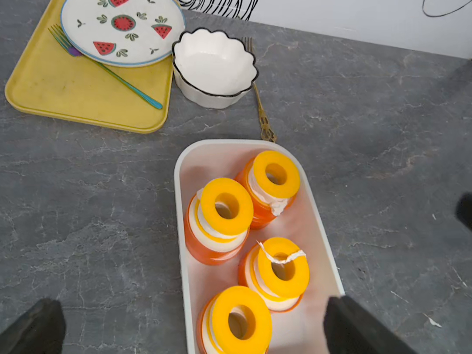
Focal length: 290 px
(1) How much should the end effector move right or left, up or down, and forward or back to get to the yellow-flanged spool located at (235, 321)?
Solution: Right: 4.3 cm; down: 19.8 cm; forward: 12.7 cm.
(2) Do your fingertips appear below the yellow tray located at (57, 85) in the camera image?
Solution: Yes.
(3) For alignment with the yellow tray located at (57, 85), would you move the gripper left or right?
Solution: Left.
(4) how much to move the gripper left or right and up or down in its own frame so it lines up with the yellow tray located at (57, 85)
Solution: Left: 19.8 cm; down: 3.5 cm.
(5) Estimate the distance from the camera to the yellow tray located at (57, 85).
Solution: 42.9 cm.
